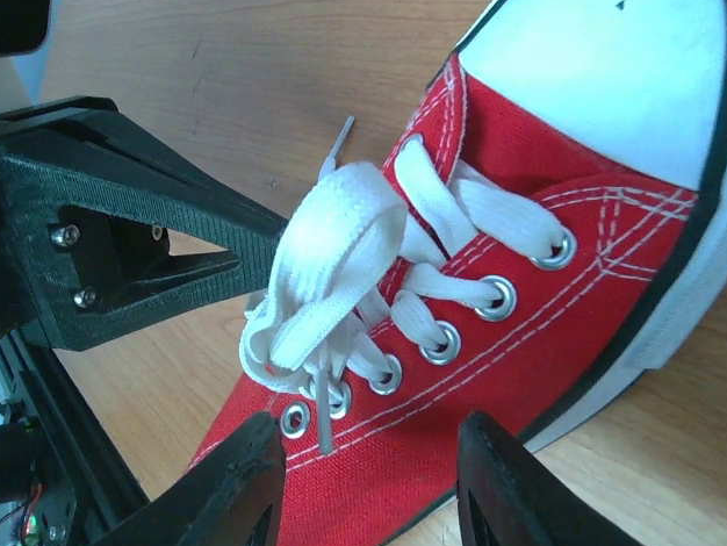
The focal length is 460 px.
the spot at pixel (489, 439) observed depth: 74mm.
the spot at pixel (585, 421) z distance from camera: 116mm.
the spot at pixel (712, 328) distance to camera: 111mm.
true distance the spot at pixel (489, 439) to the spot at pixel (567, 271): 41mm.
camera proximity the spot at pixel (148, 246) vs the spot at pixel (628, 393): The spot at pixel (628, 393).
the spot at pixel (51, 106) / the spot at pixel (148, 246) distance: 58mm.
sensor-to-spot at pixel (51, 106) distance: 156mm.
